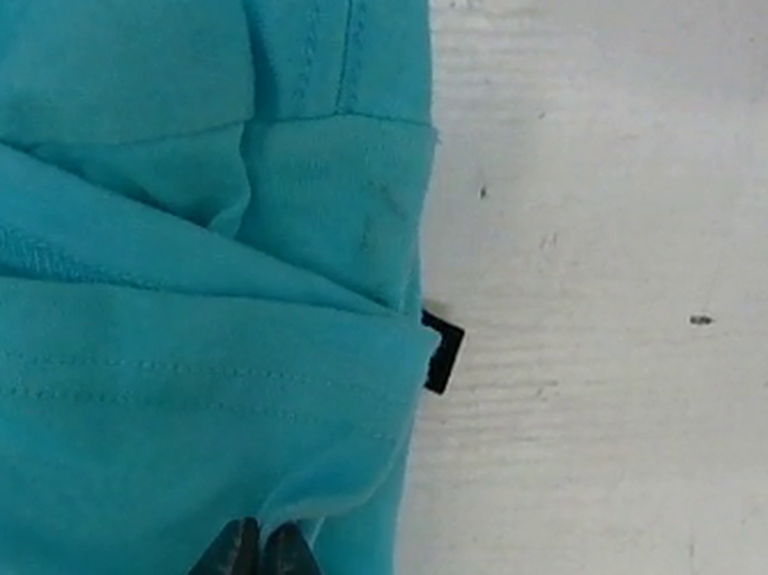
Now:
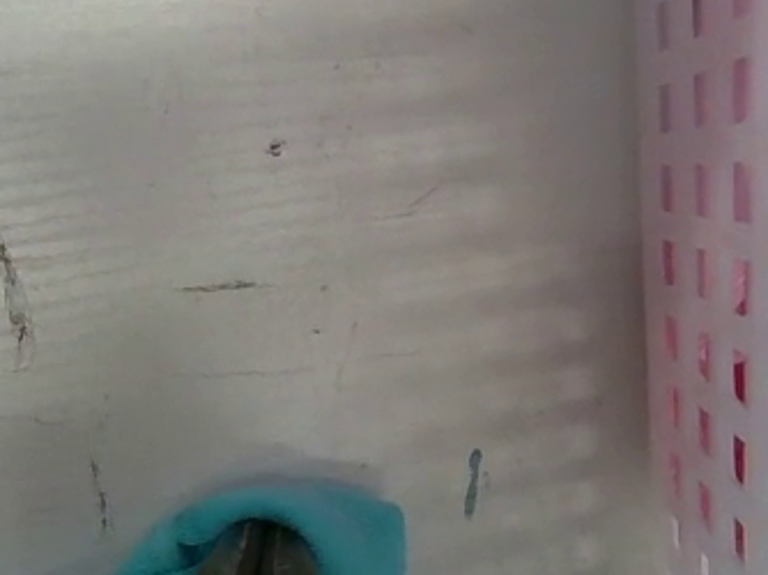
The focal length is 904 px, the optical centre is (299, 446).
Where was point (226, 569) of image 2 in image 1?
on the gripper
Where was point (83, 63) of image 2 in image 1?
out of view
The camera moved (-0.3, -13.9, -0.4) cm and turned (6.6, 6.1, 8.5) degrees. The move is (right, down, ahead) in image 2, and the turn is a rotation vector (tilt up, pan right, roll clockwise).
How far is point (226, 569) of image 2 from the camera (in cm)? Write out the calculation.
Match in image 1: it moves with the camera, so can't triangulate
Estimated depth ≈ 12.2 cm
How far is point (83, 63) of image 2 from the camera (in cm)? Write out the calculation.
Match in image 1: out of view, so can't triangulate
Estimated depth ≈ 13.0 cm
